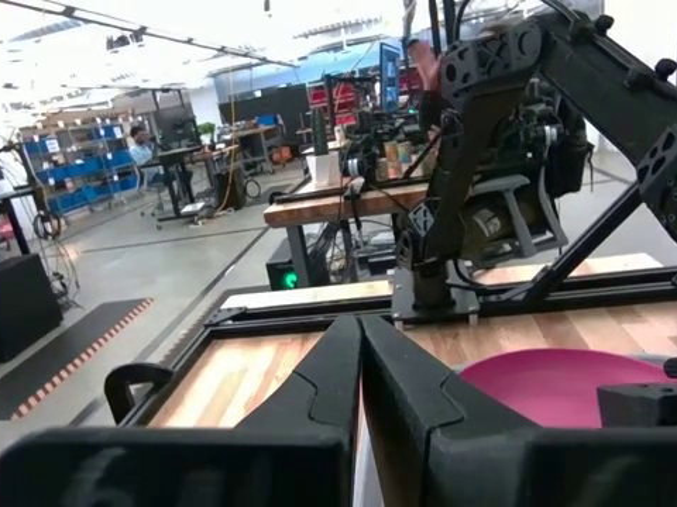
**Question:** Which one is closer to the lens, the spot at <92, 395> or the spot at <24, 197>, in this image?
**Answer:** spot at <92, 395>

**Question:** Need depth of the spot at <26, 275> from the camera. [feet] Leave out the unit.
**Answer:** 9.5

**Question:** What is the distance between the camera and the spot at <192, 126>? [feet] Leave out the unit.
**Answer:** 17.2

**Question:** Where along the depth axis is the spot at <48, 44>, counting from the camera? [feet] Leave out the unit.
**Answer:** 15.5

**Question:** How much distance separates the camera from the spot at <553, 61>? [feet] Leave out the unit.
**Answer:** 1.2

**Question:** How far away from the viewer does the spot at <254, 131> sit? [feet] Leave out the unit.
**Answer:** 17.4

